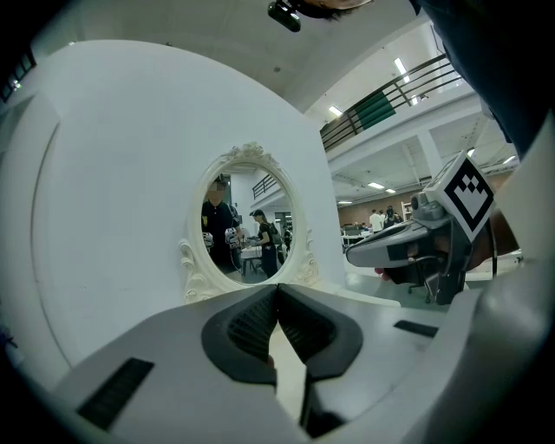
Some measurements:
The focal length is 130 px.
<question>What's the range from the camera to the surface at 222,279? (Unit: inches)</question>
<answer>18.0 inches, roughly.</answer>
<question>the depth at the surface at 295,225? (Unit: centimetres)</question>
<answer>It's roughly 71.7 centimetres from the lens.</answer>
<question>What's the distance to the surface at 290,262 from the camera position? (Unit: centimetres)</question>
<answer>About 66.2 centimetres.</answer>
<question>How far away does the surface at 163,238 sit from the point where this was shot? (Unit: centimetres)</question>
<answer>I'd say 39.1 centimetres.</answer>
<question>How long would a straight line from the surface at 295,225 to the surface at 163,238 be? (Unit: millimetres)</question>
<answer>614 millimetres</answer>
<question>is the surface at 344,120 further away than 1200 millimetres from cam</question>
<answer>yes</answer>
